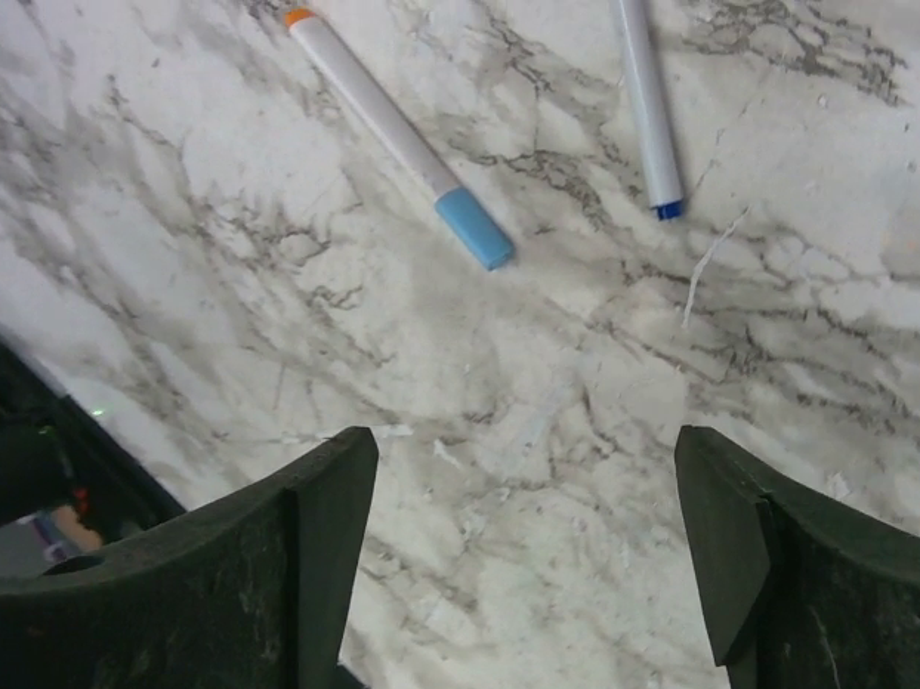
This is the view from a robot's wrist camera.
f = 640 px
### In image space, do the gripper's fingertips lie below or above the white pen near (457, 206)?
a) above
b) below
b

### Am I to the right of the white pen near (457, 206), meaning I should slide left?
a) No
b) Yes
b

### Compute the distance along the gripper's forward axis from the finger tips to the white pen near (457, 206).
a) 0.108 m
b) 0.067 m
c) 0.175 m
a

